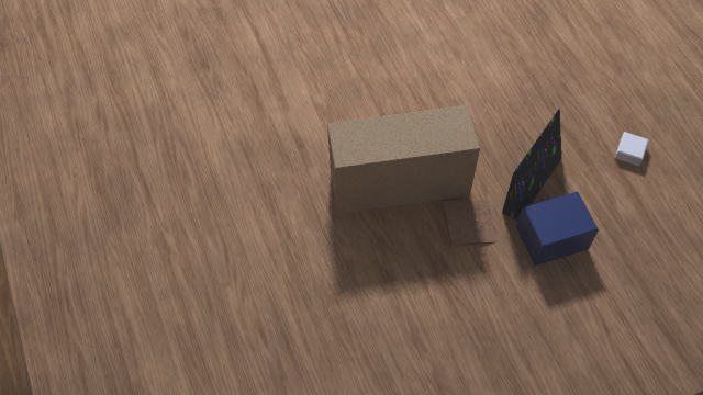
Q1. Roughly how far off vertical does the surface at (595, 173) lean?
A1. 90°

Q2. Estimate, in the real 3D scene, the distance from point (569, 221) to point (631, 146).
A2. 6.1in

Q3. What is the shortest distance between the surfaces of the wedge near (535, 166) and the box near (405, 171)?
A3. 1.6in

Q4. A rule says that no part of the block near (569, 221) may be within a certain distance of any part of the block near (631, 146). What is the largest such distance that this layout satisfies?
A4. 3.8in

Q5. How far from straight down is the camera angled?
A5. 30°

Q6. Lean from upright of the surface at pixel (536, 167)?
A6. 14°

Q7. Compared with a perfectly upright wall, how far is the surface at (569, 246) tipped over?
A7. 0°

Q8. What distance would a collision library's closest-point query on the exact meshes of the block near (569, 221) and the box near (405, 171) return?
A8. 2.6in

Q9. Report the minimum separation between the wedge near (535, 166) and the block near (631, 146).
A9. 2.5in

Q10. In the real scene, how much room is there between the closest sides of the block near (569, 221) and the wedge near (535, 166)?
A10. 0.2in

